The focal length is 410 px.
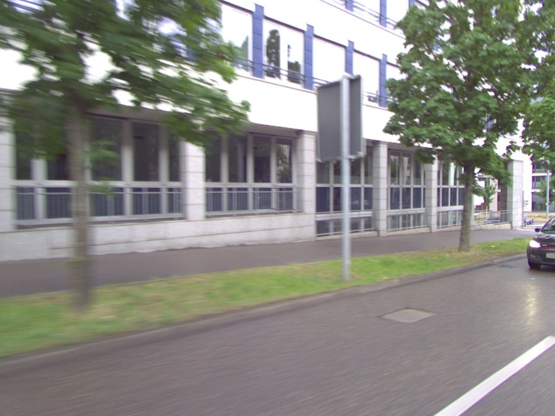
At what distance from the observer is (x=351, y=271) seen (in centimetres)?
884

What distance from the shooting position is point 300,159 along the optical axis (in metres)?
15.6

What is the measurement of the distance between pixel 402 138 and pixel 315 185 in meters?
6.73

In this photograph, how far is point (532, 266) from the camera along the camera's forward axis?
10.8 meters

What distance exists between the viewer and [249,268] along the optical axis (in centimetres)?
864

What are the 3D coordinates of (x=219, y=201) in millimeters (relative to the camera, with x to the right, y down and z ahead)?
(-2155, -248, 15261)

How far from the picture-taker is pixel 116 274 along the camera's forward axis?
792 centimetres

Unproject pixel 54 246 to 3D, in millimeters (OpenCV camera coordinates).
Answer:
(-5281, 870, 9622)

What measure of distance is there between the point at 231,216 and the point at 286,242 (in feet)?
8.69

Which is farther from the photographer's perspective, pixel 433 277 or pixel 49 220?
pixel 49 220

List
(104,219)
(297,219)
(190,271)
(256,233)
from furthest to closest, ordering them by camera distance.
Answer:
(297,219) > (256,233) > (104,219) > (190,271)

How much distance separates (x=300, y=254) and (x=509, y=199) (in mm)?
27112

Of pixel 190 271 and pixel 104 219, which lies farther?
pixel 104 219

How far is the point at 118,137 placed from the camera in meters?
13.2

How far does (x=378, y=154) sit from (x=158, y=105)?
14240 mm

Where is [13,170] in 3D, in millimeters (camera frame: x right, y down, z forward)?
(-5904, -798, 9044)

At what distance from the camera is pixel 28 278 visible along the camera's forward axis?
7.23m

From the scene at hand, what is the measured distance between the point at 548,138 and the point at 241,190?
18494 mm

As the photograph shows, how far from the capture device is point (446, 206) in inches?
1073

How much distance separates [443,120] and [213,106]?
8303 millimetres

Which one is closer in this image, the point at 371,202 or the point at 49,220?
the point at 49,220

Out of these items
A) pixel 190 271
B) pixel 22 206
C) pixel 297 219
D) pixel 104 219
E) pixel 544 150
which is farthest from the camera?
pixel 544 150

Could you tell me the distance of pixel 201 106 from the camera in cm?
520
